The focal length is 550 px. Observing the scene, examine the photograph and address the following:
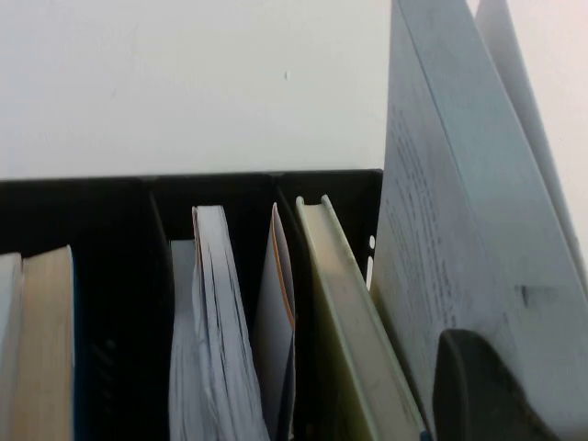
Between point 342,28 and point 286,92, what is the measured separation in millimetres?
50

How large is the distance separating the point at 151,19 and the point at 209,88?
0.157ft

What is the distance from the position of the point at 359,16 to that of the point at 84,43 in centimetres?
15.6

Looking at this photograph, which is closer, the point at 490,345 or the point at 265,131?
the point at 490,345

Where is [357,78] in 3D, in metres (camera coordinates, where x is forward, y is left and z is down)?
(0.351, -0.042, -0.095)

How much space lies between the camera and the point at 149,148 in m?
0.327

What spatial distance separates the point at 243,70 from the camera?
32.4 cm

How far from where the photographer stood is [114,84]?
303mm

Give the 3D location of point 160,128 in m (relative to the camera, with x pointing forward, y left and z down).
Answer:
(0.323, 0.076, -0.058)

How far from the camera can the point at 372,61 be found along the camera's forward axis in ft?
1.143

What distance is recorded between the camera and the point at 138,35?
0.295 metres

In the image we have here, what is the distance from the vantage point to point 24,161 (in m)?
0.306

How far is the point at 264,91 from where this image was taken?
33.4 centimetres

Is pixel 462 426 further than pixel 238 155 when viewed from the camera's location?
No

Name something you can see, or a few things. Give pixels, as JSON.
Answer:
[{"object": "green-edged volume", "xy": [344, 322]}, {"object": "held book", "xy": [459, 203]}]

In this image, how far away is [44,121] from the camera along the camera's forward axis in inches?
11.79

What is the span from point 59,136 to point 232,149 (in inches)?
3.90
